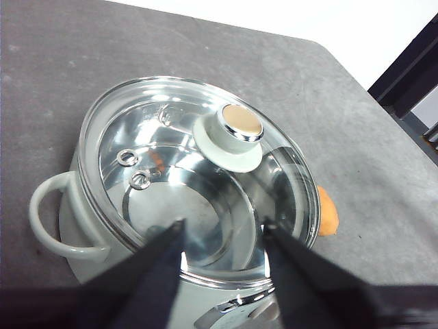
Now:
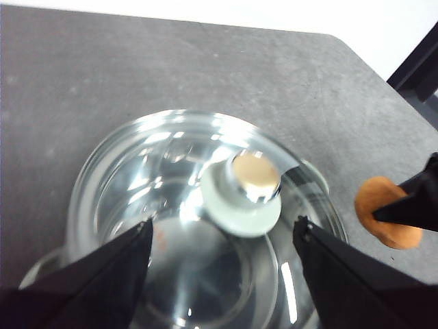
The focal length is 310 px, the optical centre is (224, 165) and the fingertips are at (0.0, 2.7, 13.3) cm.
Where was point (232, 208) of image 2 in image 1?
[221, 150]
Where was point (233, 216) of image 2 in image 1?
[222, 155]
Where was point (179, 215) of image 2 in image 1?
[168, 179]
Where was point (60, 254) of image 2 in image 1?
[69, 181]
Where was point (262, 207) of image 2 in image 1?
[245, 151]
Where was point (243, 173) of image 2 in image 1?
[232, 119]
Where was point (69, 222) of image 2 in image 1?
[77, 153]
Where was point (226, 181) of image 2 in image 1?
[218, 124]
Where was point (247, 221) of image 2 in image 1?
[232, 161]
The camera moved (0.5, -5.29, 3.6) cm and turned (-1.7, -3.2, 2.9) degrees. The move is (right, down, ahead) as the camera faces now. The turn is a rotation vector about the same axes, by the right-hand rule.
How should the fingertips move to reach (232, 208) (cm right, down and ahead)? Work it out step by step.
Same point in image 1: (221, 150)
Lens distortion: small
Without the rotation = (221, 150) rotated by (1.7, 3.2, -2.9) degrees = (237, 140)
Parallax in y = 140 - 208 = -68 px
Pixels from centre = 140 - 165 = -25 px
Depth = (focal length · move down - pixels from centre · move ahead) / parallax = (310 · (-5.29) - (-25) · 3.6) / (-68) = (-1639.9 - (-90)) / (-68) = -1549.9 / (-68) = 22.8 cm
Right of the camera = (x - centre x) · depth / focal length = (232 - 224) · 22.8 / 310 = 0.6 cm
Down from the camera = (y - centre y) · depth / focal length = (208 - 165) · 22.8 / 310 = 3.2 cm
Offset = (right, down, depth) - fingertips = (0.6, 3.2, 22.8) - (0.0, 2.7, 13.3) = (0.6, 0.5, 9.5) cm
Between the fingers? no
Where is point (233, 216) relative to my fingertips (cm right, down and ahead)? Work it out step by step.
Same point in image 1: (222, 155)
Lens distortion: small
Without the rotation = (222, 155) rotated by (1.7, 3.2, -2.9) degrees = (239, 145)
Parallax in y = 145 - 216 = -71 px
Pixels from centre = 145 - 165 = -20 px
Depth = (focal length · move down - pixels from centre · move ahead) / parallax = (310 · (-5.29) - (-20) · 3.6) / (-71) = (-1639.9 - (-72)) / (-71) = -1567.9 / (-71) = 22.1 cm
Right of the camera = (x - centre x) · depth / focal length = (233 - 224) · 22.1 / 310 = 0.6 cm
Down from the camera = (y - centre y) · depth / focal length = (216 - 165) · 22.1 / 310 = 3.6 cm
Offset = (right, down, depth) - fingertips = (0.6, 3.6, 22.1) - (0.0, 2.7, 13.3) = (0.6, 0.9, 8.8) cm
Between the fingers? no
